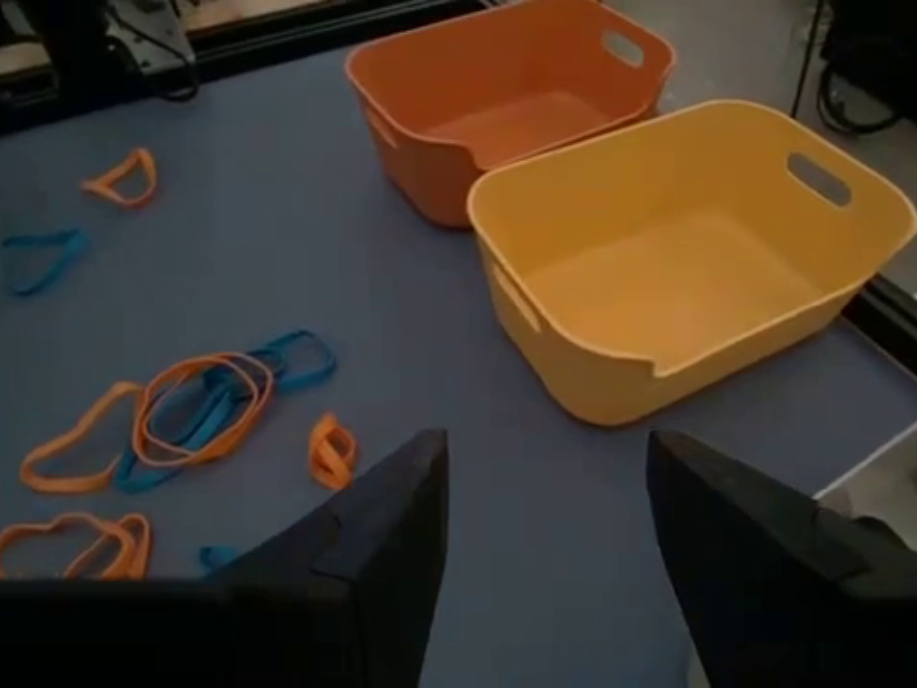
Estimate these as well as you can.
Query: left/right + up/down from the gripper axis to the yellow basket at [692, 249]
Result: Right: 116 mm; down: 27 mm
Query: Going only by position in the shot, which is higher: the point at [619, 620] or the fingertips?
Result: The fingertips
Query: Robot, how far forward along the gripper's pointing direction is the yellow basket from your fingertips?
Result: 304 mm
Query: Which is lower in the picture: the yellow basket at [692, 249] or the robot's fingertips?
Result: The robot's fingertips
